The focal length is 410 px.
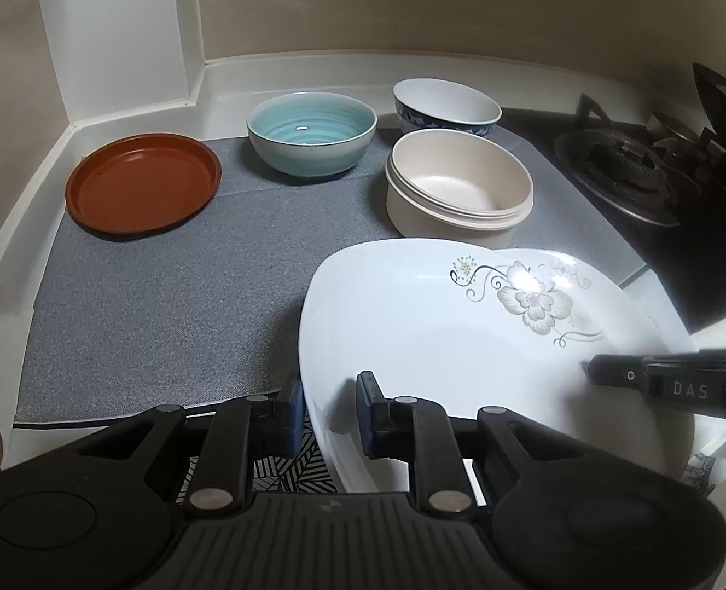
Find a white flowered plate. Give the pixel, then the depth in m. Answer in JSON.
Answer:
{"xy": [428, 322], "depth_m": 0.214}

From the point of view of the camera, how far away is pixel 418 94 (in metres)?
0.410

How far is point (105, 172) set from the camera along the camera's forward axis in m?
0.322

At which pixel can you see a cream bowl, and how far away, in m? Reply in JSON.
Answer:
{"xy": [457, 187], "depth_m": 0.363}

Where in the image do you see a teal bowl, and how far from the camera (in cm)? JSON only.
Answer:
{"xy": [311, 133], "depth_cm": 38.8}

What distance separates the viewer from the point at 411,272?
8.66 inches

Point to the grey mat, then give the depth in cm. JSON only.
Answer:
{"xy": [180, 300], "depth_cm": 25.5}

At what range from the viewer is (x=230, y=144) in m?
0.380

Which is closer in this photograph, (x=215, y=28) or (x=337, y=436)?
(x=337, y=436)

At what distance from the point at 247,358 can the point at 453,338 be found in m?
0.118

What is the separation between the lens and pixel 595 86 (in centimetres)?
59.9

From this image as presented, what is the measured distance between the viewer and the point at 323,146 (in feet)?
1.021

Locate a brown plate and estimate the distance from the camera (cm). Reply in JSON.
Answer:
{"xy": [143, 184], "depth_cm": 32.3}

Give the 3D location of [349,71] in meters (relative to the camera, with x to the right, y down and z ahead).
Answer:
(-0.014, -0.308, 0.509)

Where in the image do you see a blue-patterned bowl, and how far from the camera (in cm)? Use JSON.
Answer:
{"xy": [447, 105], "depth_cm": 42.0}

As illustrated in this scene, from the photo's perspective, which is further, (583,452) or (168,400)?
(168,400)

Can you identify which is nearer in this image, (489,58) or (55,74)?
(55,74)

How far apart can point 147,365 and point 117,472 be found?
0.179 m

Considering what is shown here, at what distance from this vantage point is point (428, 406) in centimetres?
10.4

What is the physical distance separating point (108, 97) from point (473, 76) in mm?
505

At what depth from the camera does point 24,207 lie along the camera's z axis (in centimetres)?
24.0

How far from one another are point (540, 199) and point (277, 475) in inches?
12.99

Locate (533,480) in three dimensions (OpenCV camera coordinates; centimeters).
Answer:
(3.2, 3.4, 6.6)
